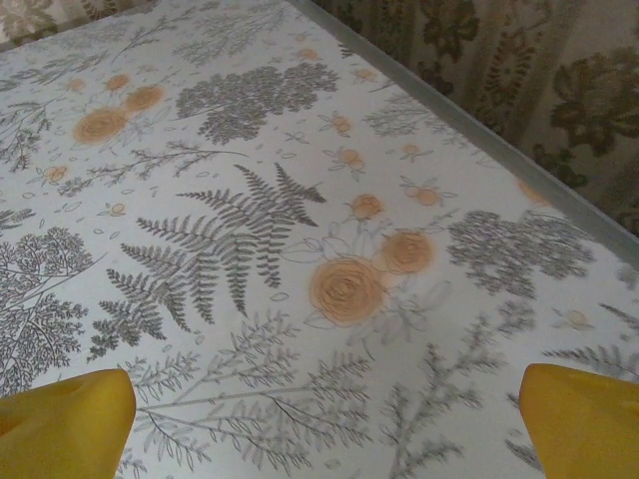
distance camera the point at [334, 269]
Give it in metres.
0.218 metres.

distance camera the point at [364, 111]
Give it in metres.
0.293 metres.

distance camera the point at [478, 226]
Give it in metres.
0.229 metres.

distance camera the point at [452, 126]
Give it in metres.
0.278 metres.

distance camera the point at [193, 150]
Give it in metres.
0.281 metres.

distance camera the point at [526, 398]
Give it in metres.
0.092 metres.

